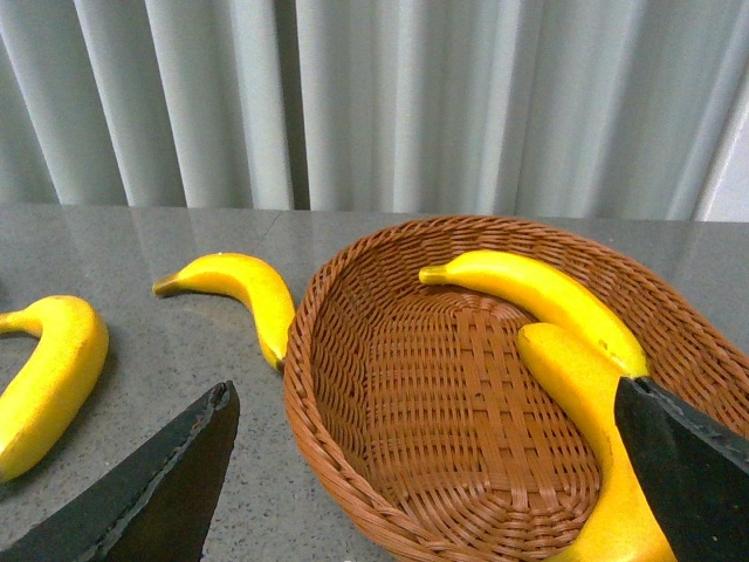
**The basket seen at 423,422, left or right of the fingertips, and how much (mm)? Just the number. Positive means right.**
21

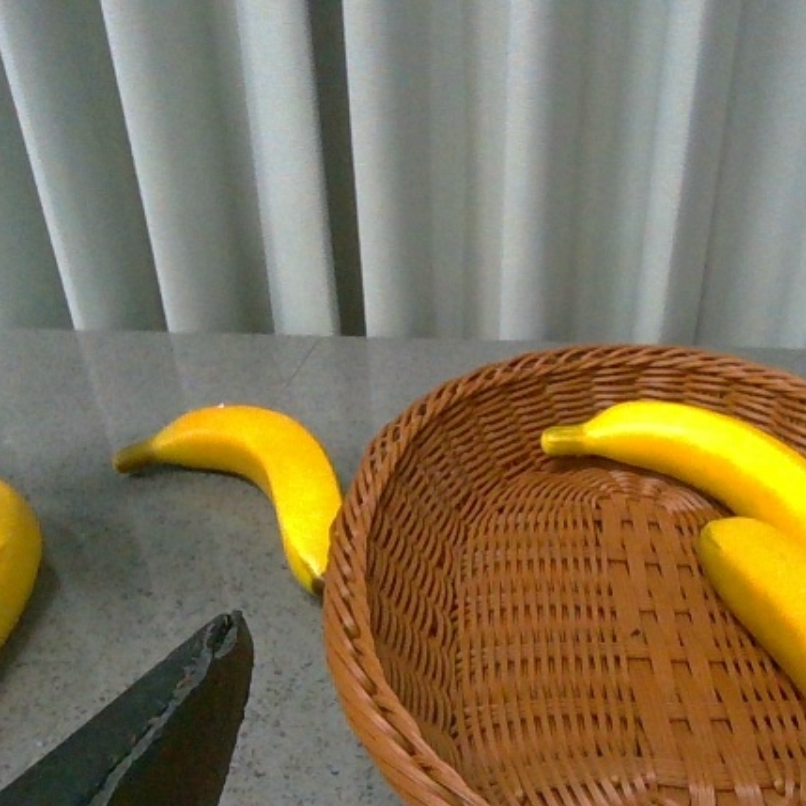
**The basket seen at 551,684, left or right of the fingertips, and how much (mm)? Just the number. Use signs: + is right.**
22

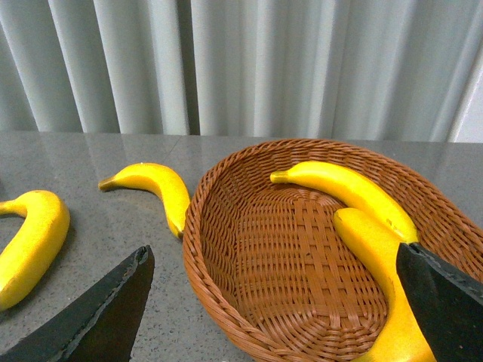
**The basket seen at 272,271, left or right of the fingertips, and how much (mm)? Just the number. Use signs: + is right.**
20

